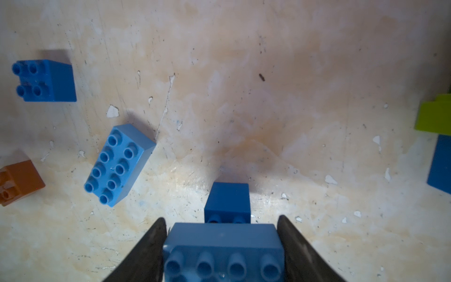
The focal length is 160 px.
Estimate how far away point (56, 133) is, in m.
0.16
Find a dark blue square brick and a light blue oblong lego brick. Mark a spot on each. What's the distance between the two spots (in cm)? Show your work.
Dark blue square brick: at (227, 200), depth ≈ 11.7 cm
Light blue oblong lego brick: at (223, 246), depth ≈ 7.8 cm
Gap across the image ≈ 0.8 cm
Depth gap = 11.7 - 7.8 = 3.9 cm
Total distance = √(gap across the image² + depth gap²) = √(0.8² + 3.9²) = 4.0 cm
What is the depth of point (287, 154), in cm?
13.2
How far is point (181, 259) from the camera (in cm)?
7.6
